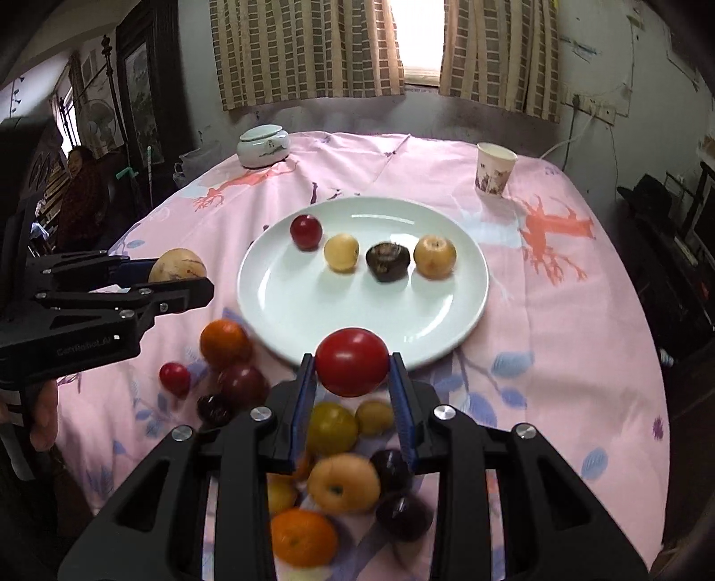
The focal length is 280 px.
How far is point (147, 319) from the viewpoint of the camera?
10.5 cm

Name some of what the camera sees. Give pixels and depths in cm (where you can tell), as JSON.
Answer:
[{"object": "person", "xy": [85, 196]}, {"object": "red tomato", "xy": [353, 362], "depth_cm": 11.1}]

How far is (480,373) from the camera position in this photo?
0.684 ft

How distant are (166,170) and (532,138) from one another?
195.5cm

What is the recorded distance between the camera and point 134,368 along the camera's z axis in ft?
0.728

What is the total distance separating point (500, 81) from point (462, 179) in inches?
23.31

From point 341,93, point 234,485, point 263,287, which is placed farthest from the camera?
point 341,93

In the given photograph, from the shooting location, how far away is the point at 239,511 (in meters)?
0.039

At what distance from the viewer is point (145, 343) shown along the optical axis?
0.248 meters

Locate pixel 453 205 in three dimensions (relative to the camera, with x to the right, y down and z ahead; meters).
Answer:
(0.155, -0.134, 0.393)

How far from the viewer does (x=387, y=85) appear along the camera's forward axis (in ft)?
2.794

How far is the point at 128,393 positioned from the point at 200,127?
172.0cm

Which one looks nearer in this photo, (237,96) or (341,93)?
(341,93)

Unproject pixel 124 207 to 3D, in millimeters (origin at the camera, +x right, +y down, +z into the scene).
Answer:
(-1581, -587, 1336)

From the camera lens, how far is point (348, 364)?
4.35 inches

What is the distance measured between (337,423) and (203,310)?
209mm

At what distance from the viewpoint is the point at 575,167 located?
779mm

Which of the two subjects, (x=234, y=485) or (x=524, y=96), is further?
(x=524, y=96)
